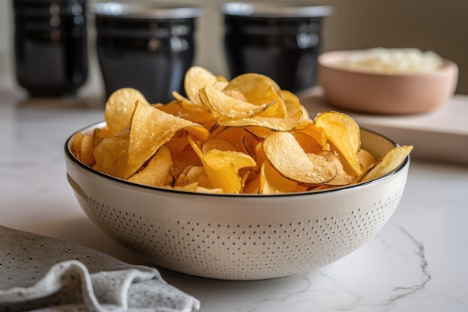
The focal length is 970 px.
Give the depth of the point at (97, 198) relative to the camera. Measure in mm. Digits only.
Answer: 661
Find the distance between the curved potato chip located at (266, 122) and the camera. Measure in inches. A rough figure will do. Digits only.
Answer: 26
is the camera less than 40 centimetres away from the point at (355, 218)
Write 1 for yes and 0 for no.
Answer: 0
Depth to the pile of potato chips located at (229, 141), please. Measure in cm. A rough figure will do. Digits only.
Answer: 68
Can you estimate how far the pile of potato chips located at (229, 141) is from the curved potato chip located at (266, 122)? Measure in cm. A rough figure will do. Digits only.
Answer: 3
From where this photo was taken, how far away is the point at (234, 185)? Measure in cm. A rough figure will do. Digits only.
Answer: 64
